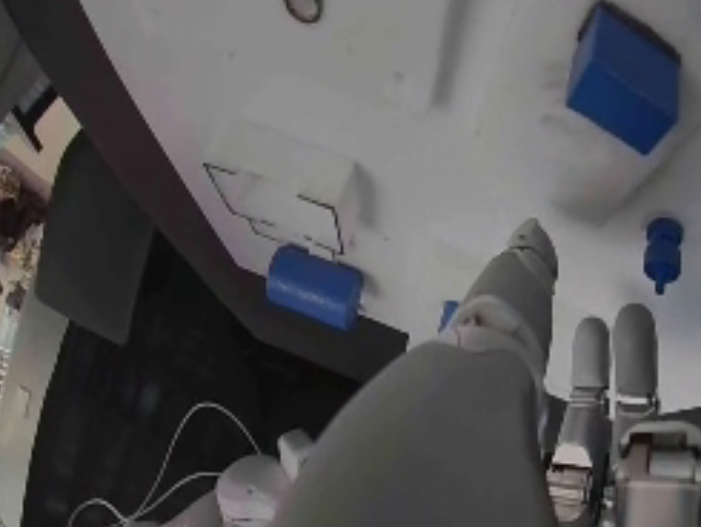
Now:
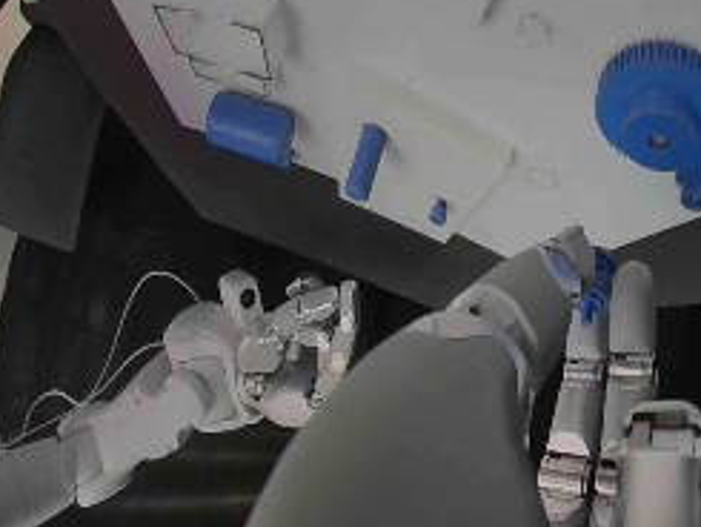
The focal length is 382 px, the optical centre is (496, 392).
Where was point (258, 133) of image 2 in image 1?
[325, 298]
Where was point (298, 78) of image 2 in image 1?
[372, 244]
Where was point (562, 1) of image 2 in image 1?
out of view
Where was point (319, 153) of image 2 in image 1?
[390, 310]
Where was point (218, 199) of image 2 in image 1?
[276, 329]
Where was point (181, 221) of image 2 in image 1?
[236, 329]
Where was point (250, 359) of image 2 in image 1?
hidden
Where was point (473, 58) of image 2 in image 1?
[585, 249]
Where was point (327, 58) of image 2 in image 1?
[408, 232]
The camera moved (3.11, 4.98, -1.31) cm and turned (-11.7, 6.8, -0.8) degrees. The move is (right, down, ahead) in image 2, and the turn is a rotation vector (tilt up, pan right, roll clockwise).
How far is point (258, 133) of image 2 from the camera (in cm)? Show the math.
Same point in image 1: (325, 298)
Lens distortion: too large to triangulate
Estimated depth ≈ 20.5 cm
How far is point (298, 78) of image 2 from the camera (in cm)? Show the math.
Same point in image 1: (372, 244)
Lens distortion: too large to triangulate
Estimated depth ≈ 18.6 cm
